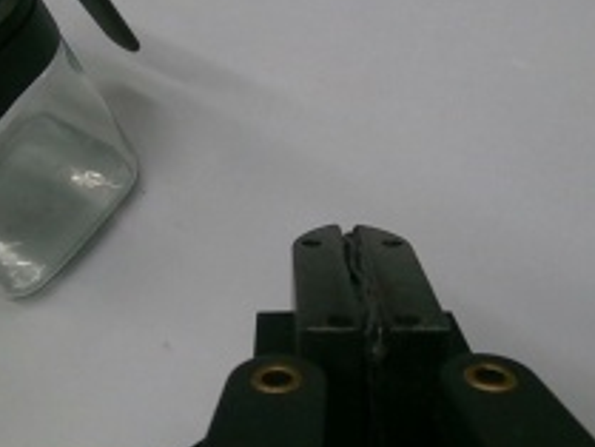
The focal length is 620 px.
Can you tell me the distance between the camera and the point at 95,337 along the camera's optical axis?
0.20 metres

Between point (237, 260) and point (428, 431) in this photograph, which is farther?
point (237, 260)

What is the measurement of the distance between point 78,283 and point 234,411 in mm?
162

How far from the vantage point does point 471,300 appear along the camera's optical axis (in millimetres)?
186

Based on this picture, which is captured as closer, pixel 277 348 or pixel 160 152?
pixel 277 348

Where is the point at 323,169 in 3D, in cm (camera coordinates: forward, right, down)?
(22.0, 0.9, -1.9)

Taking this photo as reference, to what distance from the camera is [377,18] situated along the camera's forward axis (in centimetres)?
25.4

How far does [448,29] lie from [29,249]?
174 mm

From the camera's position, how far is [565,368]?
172 mm

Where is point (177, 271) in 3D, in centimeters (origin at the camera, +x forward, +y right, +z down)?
(20.8, -4.0, 1.6)

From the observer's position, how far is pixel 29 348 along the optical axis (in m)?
0.20

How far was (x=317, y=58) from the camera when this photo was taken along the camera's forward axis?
0.814 feet

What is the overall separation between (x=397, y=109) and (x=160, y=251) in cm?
9.9

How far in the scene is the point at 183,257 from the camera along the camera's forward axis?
21.1 centimetres

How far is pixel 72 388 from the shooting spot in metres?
0.19

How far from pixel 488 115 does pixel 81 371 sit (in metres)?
0.16

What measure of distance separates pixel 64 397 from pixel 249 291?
2.61 inches

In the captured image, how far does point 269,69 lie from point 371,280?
175mm

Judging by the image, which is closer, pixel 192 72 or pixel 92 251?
pixel 92 251

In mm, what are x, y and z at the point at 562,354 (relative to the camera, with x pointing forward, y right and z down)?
(174, 75, 37)

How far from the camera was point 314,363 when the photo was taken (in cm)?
7.9

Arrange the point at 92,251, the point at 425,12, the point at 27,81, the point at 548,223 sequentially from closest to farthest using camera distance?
the point at 27,81 → the point at 548,223 → the point at 92,251 → the point at 425,12

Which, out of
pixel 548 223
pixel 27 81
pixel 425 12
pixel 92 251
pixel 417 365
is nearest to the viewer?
pixel 417 365
